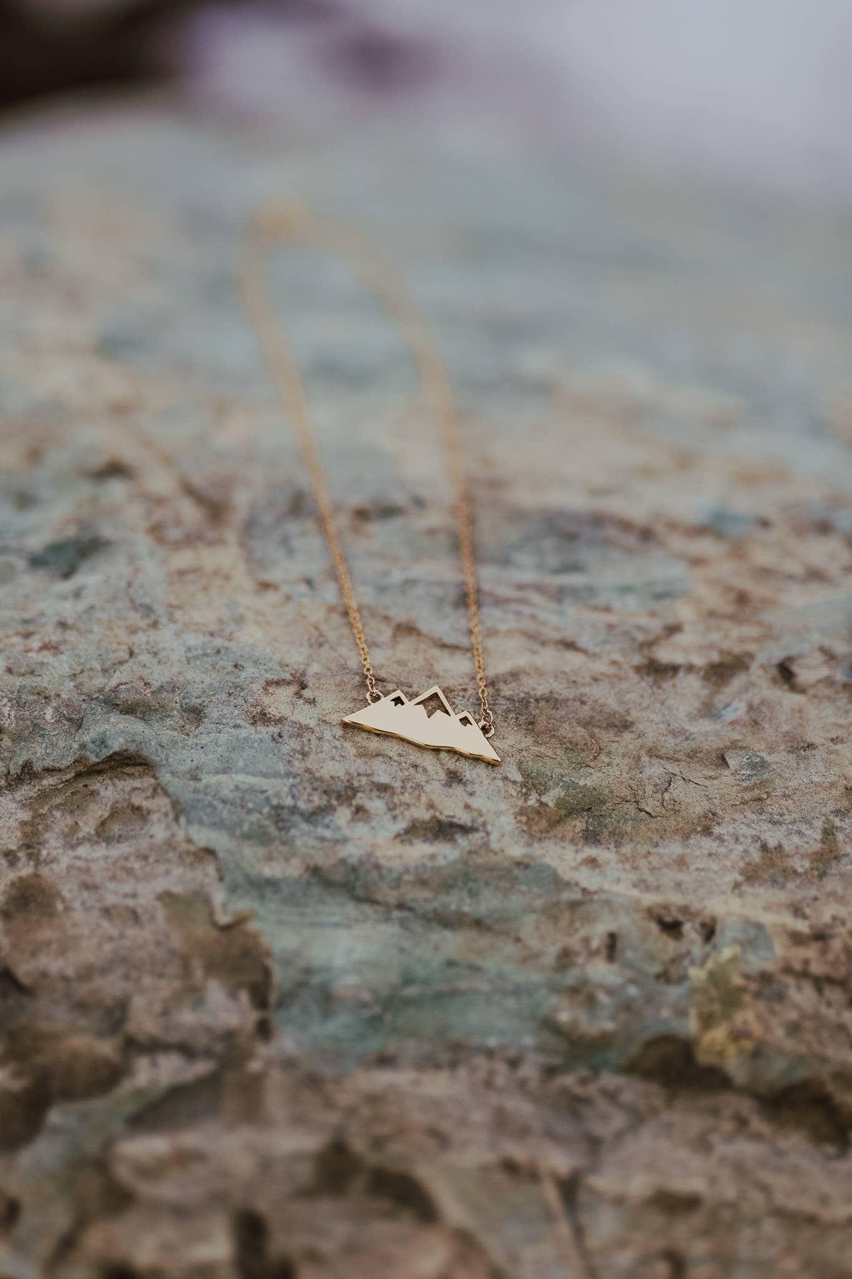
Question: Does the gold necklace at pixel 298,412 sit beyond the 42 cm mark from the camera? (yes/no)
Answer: No.

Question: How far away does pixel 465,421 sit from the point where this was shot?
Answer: Approx. 22.3 cm.

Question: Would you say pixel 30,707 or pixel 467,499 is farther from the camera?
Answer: Pixel 467,499.

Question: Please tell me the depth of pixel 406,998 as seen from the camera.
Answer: Approx. 13.9 cm.

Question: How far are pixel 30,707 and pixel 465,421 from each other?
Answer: Approx. 10.1 cm.

